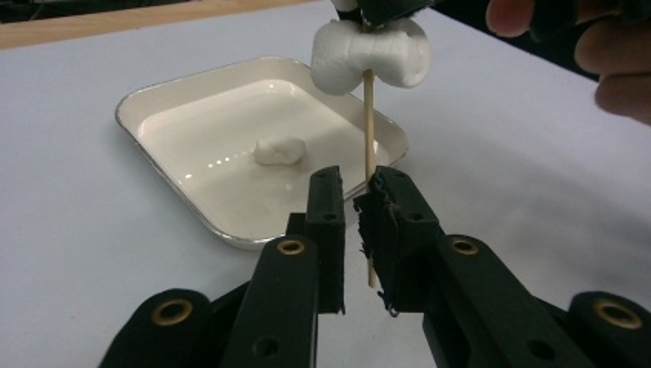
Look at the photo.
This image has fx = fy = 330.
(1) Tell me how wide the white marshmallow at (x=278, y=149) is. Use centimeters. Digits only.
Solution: 1.8
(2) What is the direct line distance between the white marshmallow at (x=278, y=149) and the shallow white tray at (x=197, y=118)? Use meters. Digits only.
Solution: 0.071
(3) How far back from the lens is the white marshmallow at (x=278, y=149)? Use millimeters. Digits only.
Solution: 212
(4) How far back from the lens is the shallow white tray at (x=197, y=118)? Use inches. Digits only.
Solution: 9.3
